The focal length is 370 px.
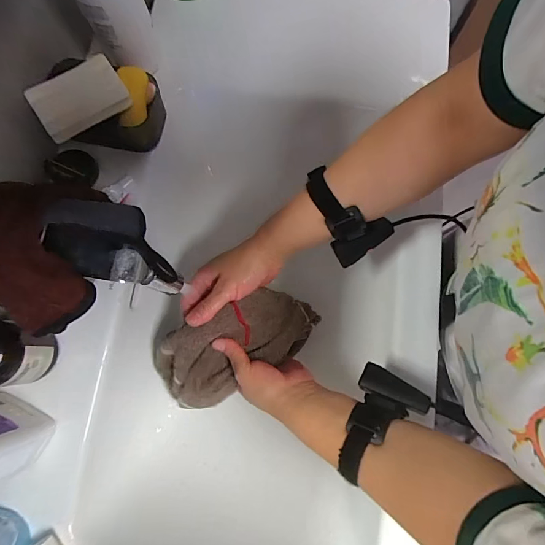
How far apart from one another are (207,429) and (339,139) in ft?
1.584

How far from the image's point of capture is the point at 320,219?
1.230 feet

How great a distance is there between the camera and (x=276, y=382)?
0.403 metres

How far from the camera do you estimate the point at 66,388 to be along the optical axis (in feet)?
1.463

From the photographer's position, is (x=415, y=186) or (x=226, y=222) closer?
(x=415, y=186)

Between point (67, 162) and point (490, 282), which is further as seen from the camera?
point (67, 162)

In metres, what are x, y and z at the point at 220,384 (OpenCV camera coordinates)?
(-0.063, 0.135, 0.443)

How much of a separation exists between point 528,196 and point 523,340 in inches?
3.11

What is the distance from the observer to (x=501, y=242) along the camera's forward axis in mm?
218

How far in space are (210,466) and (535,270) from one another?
0.460m

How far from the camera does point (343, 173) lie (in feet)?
1.186

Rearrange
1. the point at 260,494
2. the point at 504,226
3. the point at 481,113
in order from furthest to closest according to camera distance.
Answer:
1. the point at 260,494
2. the point at 481,113
3. the point at 504,226

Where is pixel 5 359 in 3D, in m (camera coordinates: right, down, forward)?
(-0.268, 0.088, 0.369)

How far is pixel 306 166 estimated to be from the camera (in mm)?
603

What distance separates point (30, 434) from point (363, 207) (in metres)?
0.407

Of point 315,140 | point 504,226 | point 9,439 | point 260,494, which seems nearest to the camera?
point 504,226

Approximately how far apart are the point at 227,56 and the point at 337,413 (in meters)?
0.509

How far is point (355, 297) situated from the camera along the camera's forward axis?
20.31 inches

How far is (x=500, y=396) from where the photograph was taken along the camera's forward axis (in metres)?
0.210

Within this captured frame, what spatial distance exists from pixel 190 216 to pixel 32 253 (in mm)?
341

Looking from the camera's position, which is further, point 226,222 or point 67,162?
point 226,222

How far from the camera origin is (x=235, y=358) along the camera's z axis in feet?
1.409

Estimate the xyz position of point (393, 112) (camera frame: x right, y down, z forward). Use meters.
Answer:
(0.111, -0.146, 0.336)
